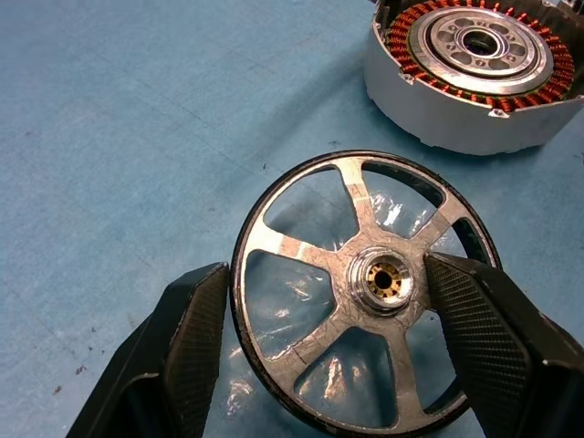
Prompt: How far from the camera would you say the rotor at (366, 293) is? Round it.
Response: about 0.10 m

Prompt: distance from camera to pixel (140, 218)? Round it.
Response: about 0.14 m

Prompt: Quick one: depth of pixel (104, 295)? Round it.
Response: about 0.12 m

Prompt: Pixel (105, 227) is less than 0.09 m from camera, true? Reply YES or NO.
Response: NO

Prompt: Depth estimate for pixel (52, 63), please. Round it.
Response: about 0.17 m

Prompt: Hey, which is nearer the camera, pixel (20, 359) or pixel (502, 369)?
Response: pixel (502, 369)

